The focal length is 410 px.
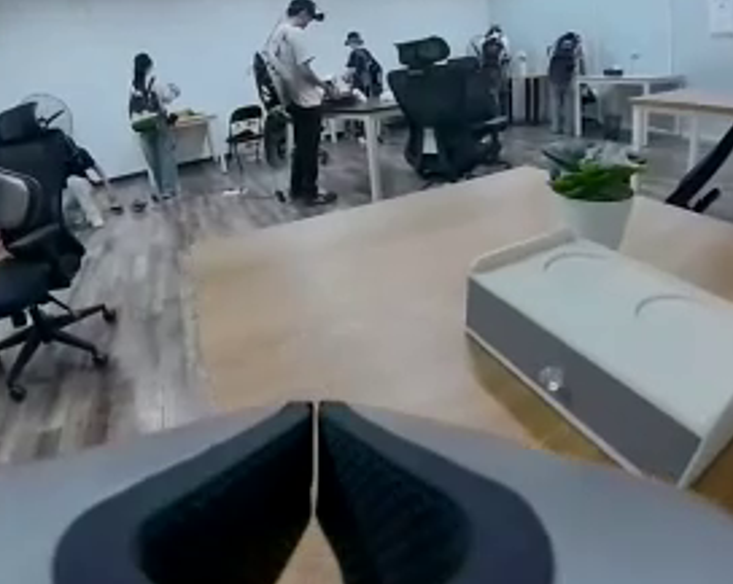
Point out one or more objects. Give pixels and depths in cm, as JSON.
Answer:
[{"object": "small round knob", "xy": [551, 380], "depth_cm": 32.0}]

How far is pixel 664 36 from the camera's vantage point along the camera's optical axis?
3563 mm

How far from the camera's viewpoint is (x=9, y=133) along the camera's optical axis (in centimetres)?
133.0

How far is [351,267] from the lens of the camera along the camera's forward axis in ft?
1.924

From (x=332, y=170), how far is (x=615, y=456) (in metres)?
4.099

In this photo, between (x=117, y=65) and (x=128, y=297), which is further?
(x=117, y=65)

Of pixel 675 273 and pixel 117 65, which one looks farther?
pixel 117 65

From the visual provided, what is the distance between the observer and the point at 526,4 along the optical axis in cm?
478.5

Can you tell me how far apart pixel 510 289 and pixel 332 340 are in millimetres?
190

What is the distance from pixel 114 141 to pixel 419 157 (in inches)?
154.67

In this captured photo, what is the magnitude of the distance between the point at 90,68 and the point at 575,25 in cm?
632.0

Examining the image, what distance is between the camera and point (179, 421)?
133.6 cm

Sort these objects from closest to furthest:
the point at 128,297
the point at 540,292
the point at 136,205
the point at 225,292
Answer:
the point at 540,292
the point at 225,292
the point at 128,297
the point at 136,205

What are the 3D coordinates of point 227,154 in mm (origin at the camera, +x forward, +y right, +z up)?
(4762, -1765, 1715)

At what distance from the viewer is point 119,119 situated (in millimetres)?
4072

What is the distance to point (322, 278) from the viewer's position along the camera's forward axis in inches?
22.28

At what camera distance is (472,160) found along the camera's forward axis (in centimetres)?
237.3

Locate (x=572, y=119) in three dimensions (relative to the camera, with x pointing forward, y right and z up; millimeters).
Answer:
(4699, 2712, 2085)
